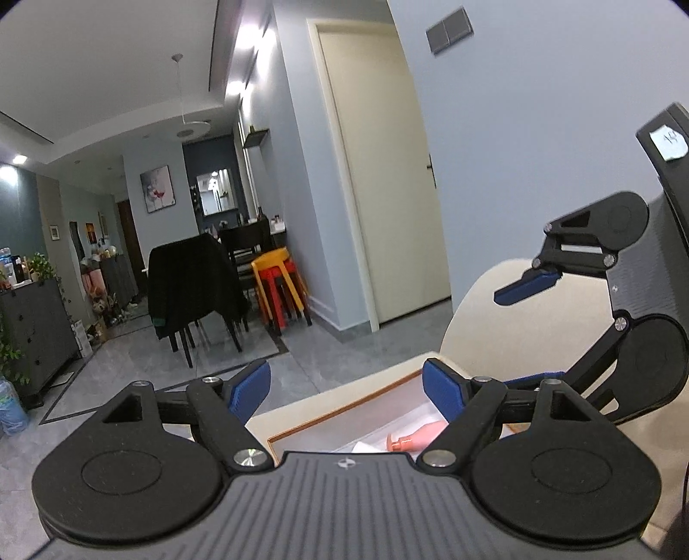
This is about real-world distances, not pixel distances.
point (x=146, y=117) to point (x=196, y=128) dist = 1.3 metres
true distance point (x=411, y=262) to point (x=175, y=127) = 2.3 metres
viewer distance to point (x=175, y=127) = 2.2 metres
straight-line distance point (x=318, y=157) to point (x=248, y=24) = 1.4 metres
estimated depth of point (x=318, y=157) = 1.8 metres
point (x=248, y=24) observed depth = 1.8 metres
point (x=196, y=128) camera range = 2.3 metres
point (x=411, y=262) camera distance = 2.2 metres
